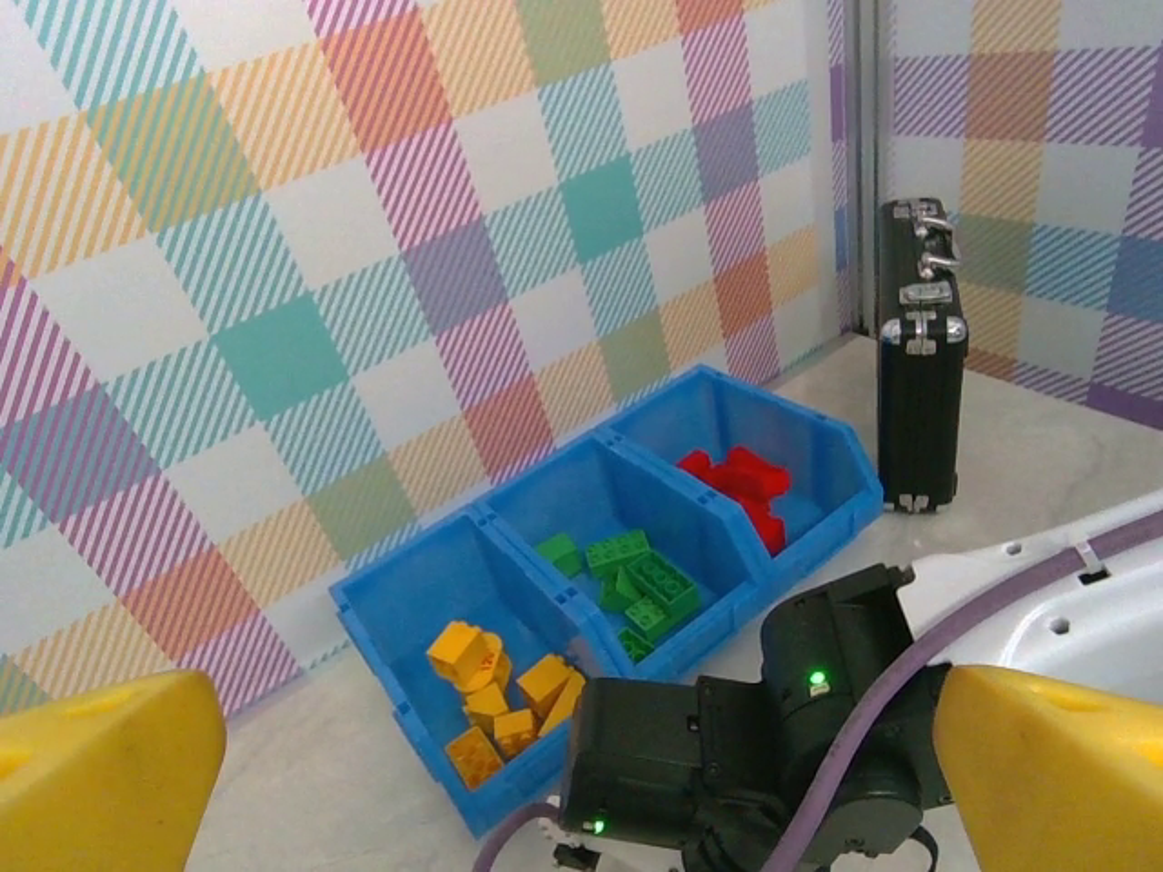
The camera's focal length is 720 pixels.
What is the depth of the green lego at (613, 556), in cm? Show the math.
True size ≈ 6.0 cm
Opposite edges: (590, 564), (647, 545)
Size in the image = √((647 - 590)² + (564 - 545)²) = 60 px
Distance from the camera = focal length · true size / size in the image = 720 · 6.0 / 60 = 72.0 cm
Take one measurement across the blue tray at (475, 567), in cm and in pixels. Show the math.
True size ≈ 45.8 cm
Opposite edges: (397, 716), (855, 438)
Size in the image = √((855 - 397)² + (716 - 438)²) = 536 px
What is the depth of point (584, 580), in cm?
72.7
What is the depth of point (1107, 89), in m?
0.675
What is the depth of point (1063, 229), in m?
0.764
